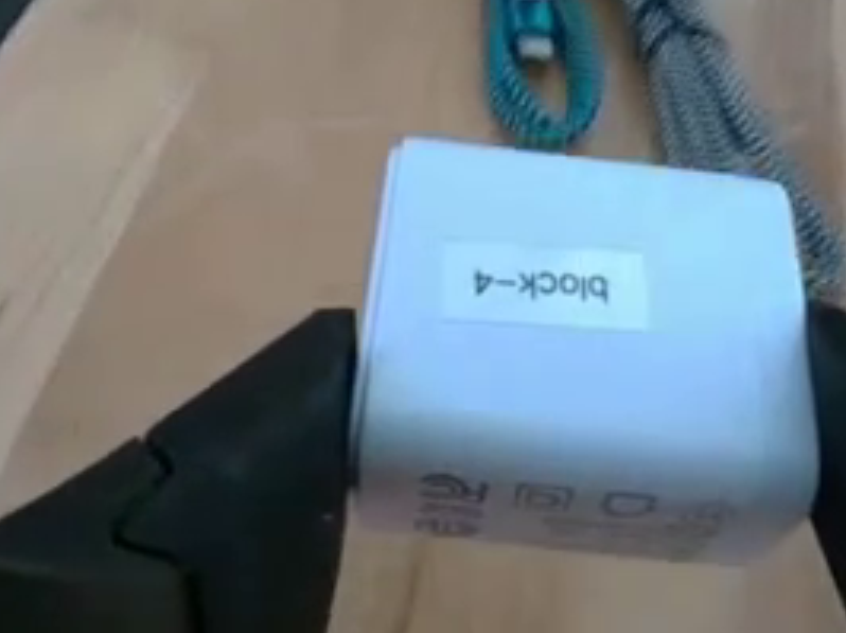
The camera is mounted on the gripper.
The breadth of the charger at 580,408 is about 42 millimetres.
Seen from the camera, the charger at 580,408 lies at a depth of 92 millimetres.
